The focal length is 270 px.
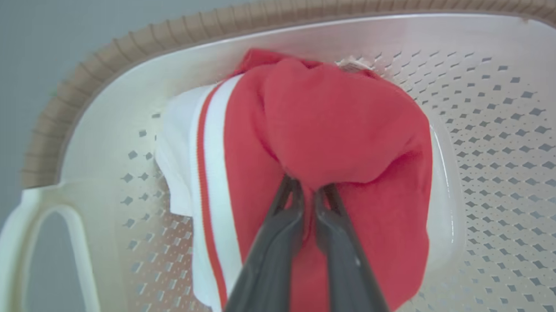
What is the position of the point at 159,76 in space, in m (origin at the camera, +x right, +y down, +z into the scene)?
(-0.062, -0.043, 0.151)

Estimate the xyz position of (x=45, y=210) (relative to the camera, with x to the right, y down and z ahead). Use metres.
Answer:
(-0.096, 0.023, 0.116)

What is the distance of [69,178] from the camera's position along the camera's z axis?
131 mm

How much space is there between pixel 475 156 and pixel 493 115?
44mm

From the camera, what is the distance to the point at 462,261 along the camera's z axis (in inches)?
9.08

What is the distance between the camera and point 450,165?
0.257m

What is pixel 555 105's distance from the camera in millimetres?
157

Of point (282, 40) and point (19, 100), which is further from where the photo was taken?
point (19, 100)

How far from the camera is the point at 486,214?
0.221m

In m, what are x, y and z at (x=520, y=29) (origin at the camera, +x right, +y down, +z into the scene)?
(0.152, -0.081, 0.150)

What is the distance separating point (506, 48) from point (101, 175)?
0.859 ft

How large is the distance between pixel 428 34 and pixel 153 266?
237 mm

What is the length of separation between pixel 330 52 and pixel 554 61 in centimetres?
14.4

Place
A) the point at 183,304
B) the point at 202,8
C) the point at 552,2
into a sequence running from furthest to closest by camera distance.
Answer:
1. the point at 202,8
2. the point at 183,304
3. the point at 552,2

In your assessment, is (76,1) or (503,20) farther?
(76,1)

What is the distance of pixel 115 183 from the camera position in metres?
0.158

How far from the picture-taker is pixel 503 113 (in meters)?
0.193

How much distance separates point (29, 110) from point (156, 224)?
0.751 feet

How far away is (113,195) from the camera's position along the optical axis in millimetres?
157

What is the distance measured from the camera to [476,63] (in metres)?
0.189

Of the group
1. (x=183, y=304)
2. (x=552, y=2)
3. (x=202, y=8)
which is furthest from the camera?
(x=202, y=8)

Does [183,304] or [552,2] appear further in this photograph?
[183,304]

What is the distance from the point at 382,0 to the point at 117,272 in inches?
8.31
